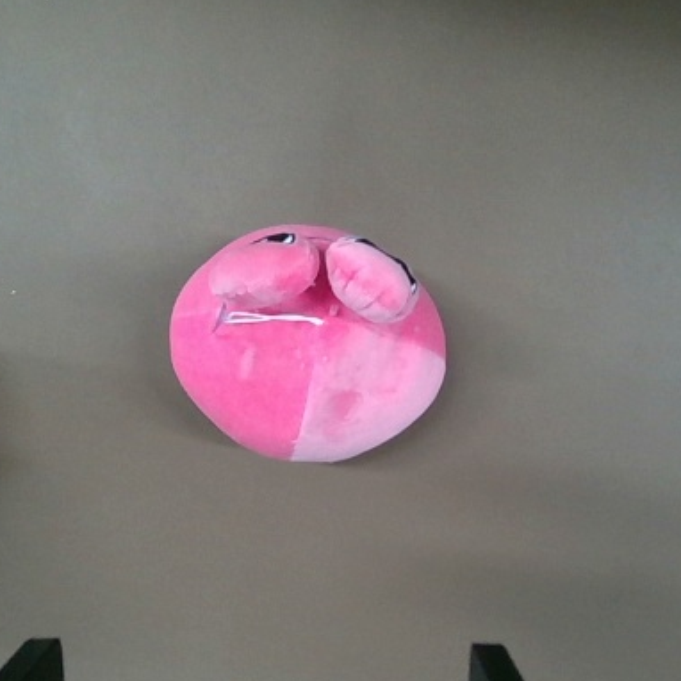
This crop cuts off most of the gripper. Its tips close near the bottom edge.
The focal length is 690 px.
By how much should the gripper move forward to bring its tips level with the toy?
Roughly 25 centimetres ahead of the tips.
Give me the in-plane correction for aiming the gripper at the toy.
1 centimetre right and 7 centimetres up.
